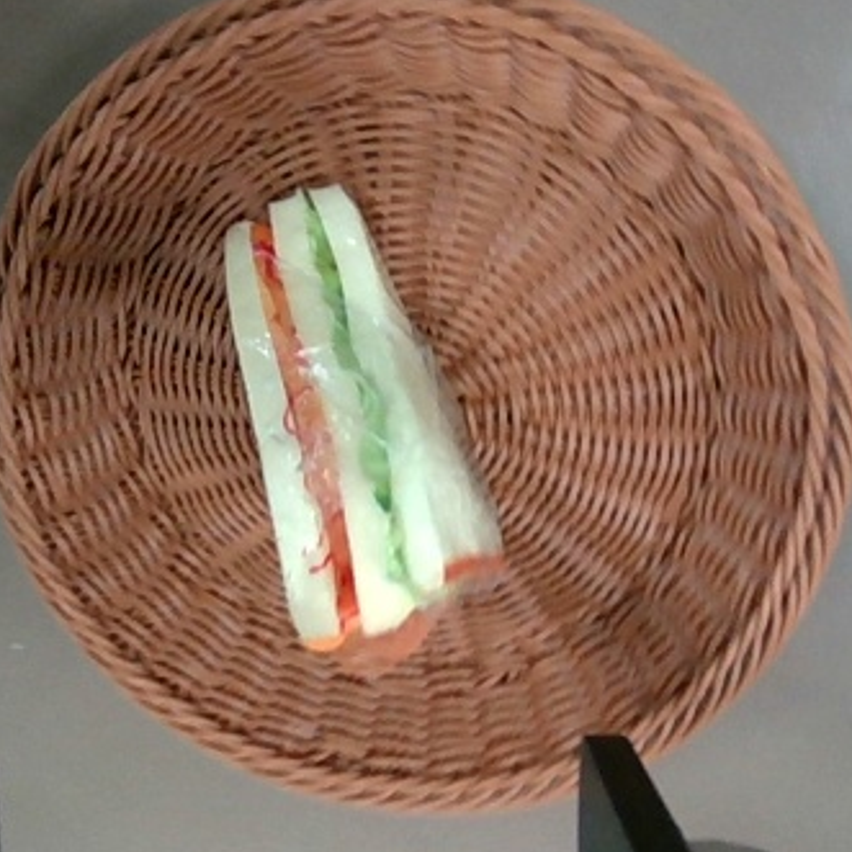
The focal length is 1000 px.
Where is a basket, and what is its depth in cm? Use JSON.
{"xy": [685, 245], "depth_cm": 33.8}
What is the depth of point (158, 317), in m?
0.37
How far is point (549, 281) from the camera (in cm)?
34.7
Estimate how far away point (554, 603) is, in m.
0.39
